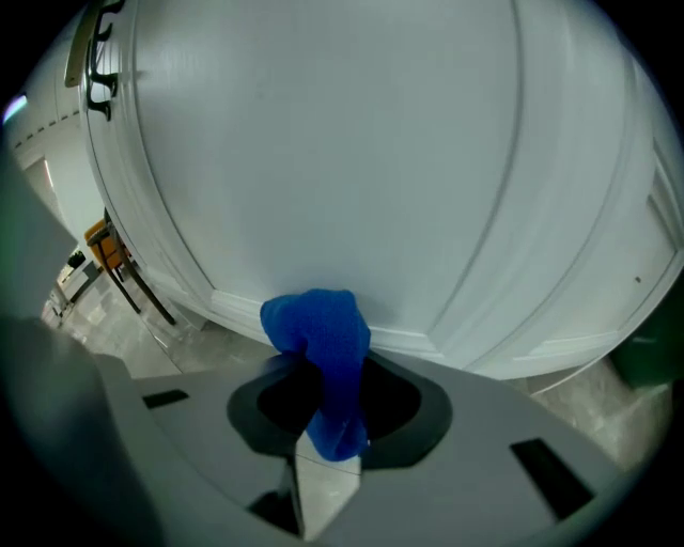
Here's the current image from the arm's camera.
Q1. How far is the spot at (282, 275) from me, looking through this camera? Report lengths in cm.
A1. About 9.4 centimetres

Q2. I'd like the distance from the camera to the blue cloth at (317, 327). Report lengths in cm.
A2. About 8.4 centimetres

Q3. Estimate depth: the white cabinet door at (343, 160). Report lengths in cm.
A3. About 4.6 centimetres

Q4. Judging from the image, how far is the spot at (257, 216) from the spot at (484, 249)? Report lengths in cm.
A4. About 10.0 centimetres

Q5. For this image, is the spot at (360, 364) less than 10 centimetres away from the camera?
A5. Yes

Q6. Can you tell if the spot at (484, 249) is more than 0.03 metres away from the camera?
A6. Yes

